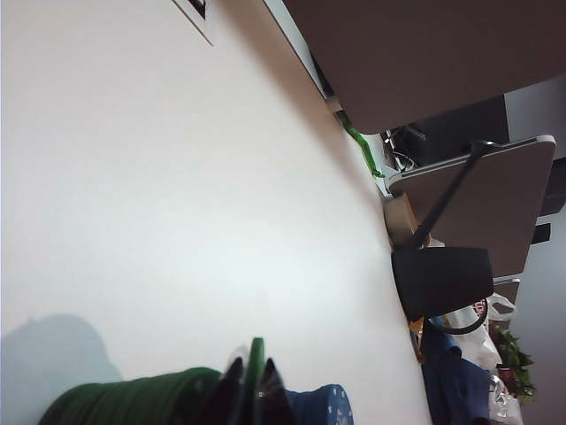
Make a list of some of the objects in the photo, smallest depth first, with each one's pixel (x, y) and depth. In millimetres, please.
blue fabric: [328, 405], 193 mm
green plastic strip: [358, 137], 749 mm
blue fabric: [457, 389], 757 mm
white plastic bag: [504, 408], 1012 mm
green potted plant: [514, 372], 1609 mm

